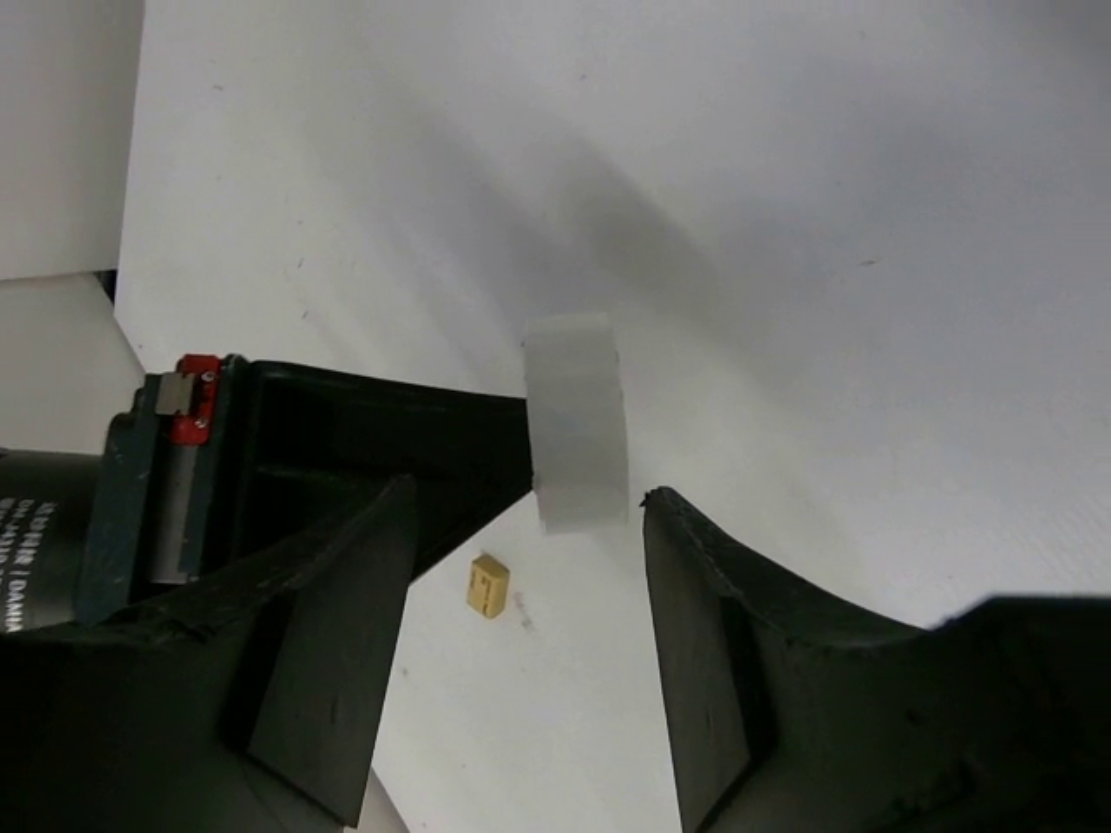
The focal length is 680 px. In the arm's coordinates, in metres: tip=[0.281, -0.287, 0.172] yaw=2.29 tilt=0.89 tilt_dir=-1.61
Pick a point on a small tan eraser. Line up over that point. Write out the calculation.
Small tan eraser: pixel (488, 590)
Going straight down, the gripper lands at: (816, 373)
Gap right in the image: about -0.173 m
Gap up in the image: about -0.161 m
Image right, in the arm's axes = (cos(yaw), sin(yaw)) = (cos(2.29), sin(2.29)) = (-0.659, 0.752)
Image up, in the arm's axes = (-sin(yaw), cos(yaw)) = (-0.752, -0.659)
Move = gap right * image right + gap up * image up = -0.173 * (-0.659, 0.752) + (-0.161) * (-0.752, -0.659) = (0.235, -0.024) m
Goal = tip + move = (0.281, -0.287) + (0.235, -0.024) = (0.516, -0.311) m
Length of the move = sqrt(0.235^2 + (-0.024)^2) = 0.236 m
Lined up before the move (within 0.02 m)? 0.236 >= 0.02, so no
